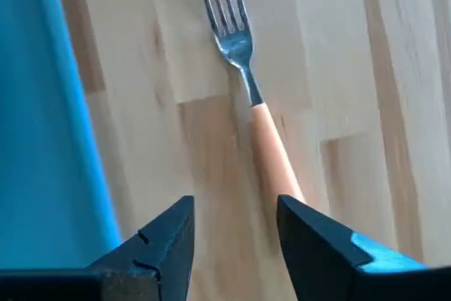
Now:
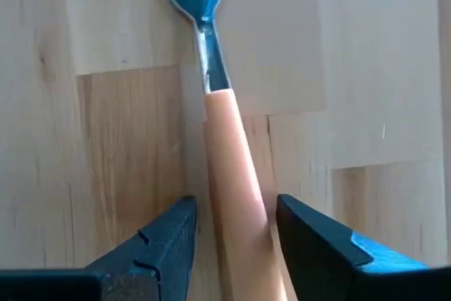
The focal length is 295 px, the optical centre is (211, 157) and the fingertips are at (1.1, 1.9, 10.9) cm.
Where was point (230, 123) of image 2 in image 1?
[266, 124]
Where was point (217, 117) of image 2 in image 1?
[258, 120]
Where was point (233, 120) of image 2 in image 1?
[268, 122]
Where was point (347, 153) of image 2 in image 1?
[327, 133]
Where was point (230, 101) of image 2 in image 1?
[265, 111]
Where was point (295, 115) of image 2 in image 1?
[297, 114]
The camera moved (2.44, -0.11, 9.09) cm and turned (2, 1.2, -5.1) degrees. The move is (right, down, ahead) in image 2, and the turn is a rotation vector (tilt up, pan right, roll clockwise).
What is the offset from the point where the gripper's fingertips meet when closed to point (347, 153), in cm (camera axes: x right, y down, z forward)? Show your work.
Match in image 1: (327, 133)
Lens distortion: small
Without the rotation = (327, 133) rotated by (-2, -1.2, 5.1) degrees = (321, 154)
Shift in x = 321 − 347 = -26 px
Pixels from centre = 321 − 211 = 110 px
Depth = (focal length × move right − pixels from centre × move ahead) ÷ shift = (295 × 2.44 − 110 × 9.09) ÷ (-26) = (719.8 − 999.9) ÷ (-26) = -280.1 ÷ (-26) = 10.8 cm
Right of the camera = (x − centre x) × depth ÷ focal length = (347 − 211) × 10.8 ÷ 295 = 5.0 cm
Down from the camera = (y − centre y) × depth ÷ focal length = (153 − 157) × 10.8 ÷ 295 = -0.1 cm
From the fingertips = (right, down, depth) − fingertips = (5.0, -0.1, 10.8) − (1.1, 1.9, 10.9) = (3.9, -2.0, -0.1) cm
Between the fingers? no
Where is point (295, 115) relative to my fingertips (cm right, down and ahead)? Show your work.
Match in image 1: (297, 114)
Lens distortion: small
Without the rotation = (297, 114) rotated by (-2, -1.2, 5.1) degrees = (293, 132)
Shift in y = 132 − 115 = 17 px
Pixels from centre = 132 − 157 = -25 px
Depth = (focal length × move down − pixels from centre × move ahead) ÷ shift = (295 × (-0.11) − (-25) × 9.09) ÷ 17 = (-32.45 − (-227.25)) ÷ 17 = 194.8 ÷ 17 = 11.5 cm
Right of the camera = (x − centre x) × depth ÷ focal length = (295 − 211) × 11.5 ÷ 295 = 3.3 cm
Down from the camera = (y − centre y) × depth ÷ focal length = (115 − 157) × 11.5 ÷ 295 = -1.6 cm
From the fingertips = (right, down, depth) − fingertips = (3.3, -1.6, 11.5) − (1.1, 1.9, 10.9) = (2.2, -3.5, 0.6) cm
Between the fingers? no
